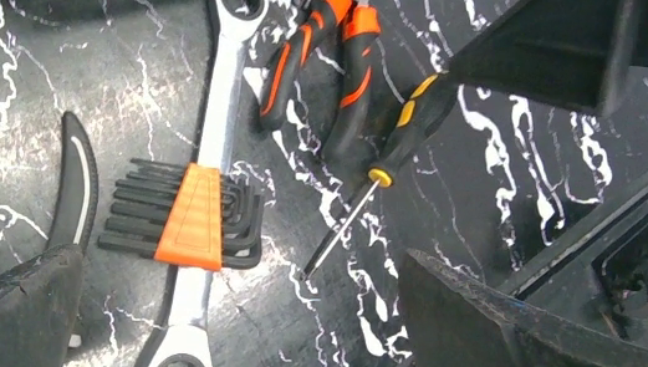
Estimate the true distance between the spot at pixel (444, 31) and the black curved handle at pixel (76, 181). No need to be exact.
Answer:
26 centimetres
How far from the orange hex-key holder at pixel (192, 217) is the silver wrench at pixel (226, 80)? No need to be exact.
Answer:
8 centimetres
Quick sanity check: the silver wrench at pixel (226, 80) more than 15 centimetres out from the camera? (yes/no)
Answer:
yes
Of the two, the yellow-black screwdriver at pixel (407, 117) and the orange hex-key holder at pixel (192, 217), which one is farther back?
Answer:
the yellow-black screwdriver
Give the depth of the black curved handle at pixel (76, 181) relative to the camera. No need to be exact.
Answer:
23 centimetres
